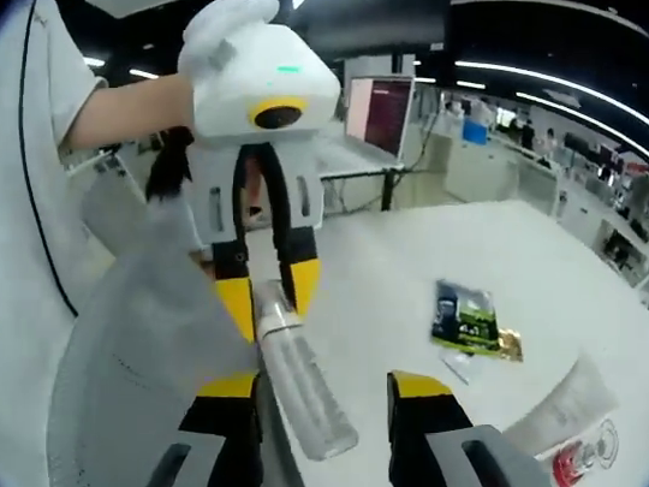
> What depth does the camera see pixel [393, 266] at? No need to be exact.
Close to 48 cm.
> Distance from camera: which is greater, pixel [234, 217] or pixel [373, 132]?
Pixel [373, 132], I'd say.
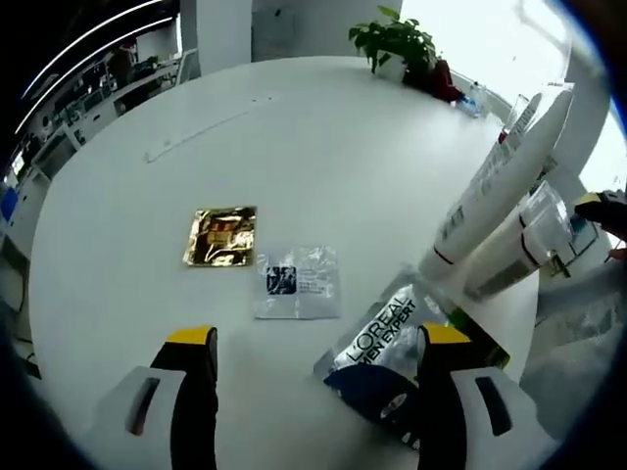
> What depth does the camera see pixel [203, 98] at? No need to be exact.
Close to 39 cm.
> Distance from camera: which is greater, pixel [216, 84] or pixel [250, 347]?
Pixel [216, 84], I'd say.
